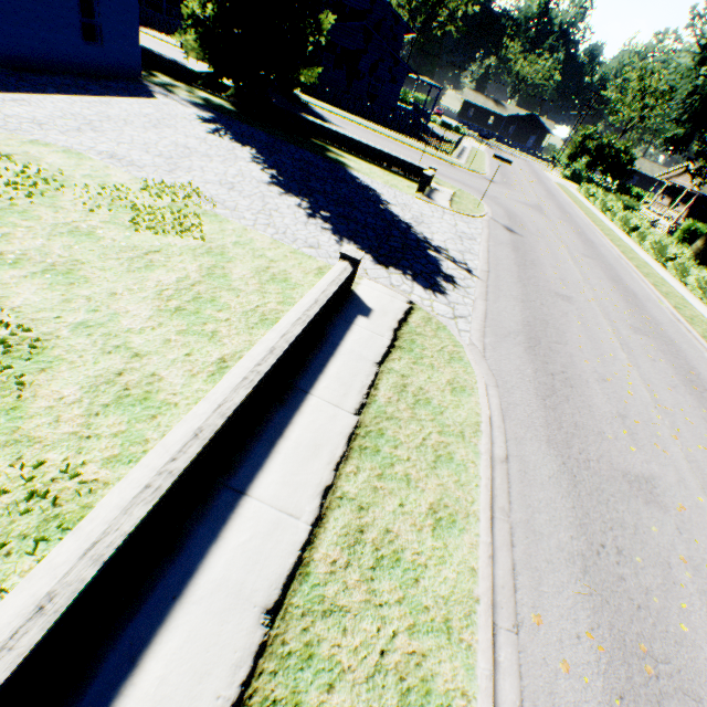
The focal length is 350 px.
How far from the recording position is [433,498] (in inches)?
181

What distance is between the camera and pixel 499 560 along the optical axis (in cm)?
438

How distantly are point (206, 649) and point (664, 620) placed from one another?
542 cm

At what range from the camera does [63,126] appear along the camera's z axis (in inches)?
401

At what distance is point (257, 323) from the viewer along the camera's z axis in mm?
6316

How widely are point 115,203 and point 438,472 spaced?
8691mm

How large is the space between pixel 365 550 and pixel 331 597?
1.90 ft

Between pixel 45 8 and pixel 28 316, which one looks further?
pixel 45 8

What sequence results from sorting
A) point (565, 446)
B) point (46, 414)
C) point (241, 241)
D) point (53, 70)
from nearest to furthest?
point (46, 414)
point (565, 446)
point (241, 241)
point (53, 70)

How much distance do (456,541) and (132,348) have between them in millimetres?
5044

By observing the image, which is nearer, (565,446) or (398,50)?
(565,446)

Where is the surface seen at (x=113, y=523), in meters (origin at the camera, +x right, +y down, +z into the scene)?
(-1.83, 1.29, 2.70)

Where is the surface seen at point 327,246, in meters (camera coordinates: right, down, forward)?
(-0.71, -2.90, 9.61)

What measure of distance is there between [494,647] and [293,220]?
10.1 m

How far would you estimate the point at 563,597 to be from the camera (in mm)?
4270

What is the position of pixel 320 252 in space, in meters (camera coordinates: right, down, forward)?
(-0.85, -2.64, 9.23)

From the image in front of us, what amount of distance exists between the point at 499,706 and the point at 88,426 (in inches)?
200

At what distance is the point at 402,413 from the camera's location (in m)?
5.59

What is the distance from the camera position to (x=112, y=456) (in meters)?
3.87

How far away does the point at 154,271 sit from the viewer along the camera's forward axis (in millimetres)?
6508

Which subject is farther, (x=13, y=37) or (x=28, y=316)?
(x=13, y=37)

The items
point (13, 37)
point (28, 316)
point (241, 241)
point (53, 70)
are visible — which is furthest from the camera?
point (53, 70)

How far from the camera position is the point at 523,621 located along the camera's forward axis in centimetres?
392
